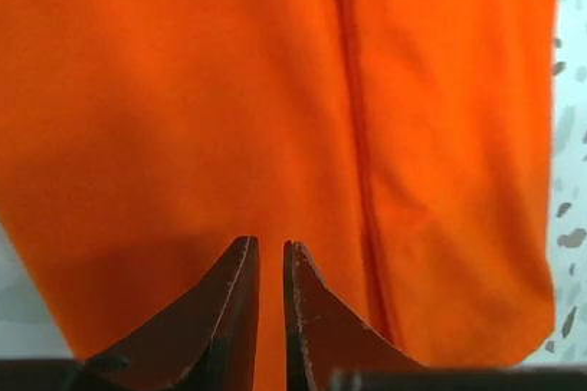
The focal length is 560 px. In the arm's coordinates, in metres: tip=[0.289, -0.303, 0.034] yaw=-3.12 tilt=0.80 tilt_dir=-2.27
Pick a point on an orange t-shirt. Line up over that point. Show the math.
Orange t-shirt: at (192, 28)
Going straight down, the gripper lands at: (232, 225)
Gap right in the image ≈ -0.014 m
Gap up in the image ≈ 0.057 m
Image right, in the arm's axes = (cos(yaw), sin(yaw)) = (cos(-3.12), sin(-3.12)) = (-1.000, -0.022)
Image up, in the arm's axes = (-sin(yaw), cos(yaw)) = (0.022, -1.000)
Move = gap right · image right + gap up · image up = -0.014 · (-1.000, -0.022) + 0.057 · (0.022, -1.000) = (0.015, -0.057) m
New position = tip + move = (0.289, -0.303) + (0.015, -0.057) = (0.304, -0.360) m
Length of the move = √(0.015² + (-0.057)²) = 0.059 m
Lined up already (within 0.02 m)? 0.059 ≥ 0.02, so no
